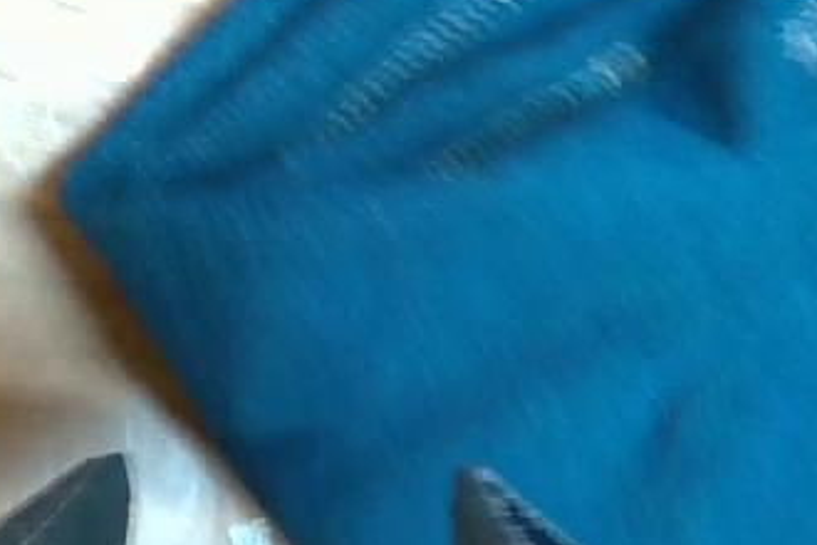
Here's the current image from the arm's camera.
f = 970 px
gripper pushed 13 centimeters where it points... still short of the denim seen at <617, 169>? no
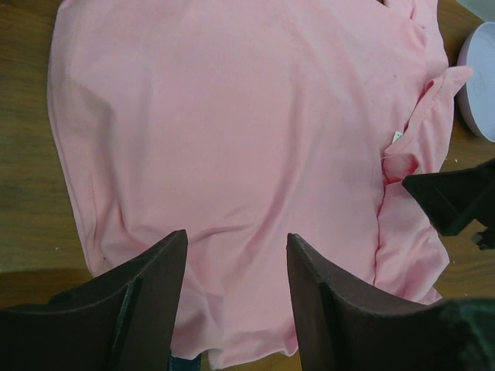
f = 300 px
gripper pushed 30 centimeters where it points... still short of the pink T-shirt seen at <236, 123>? no
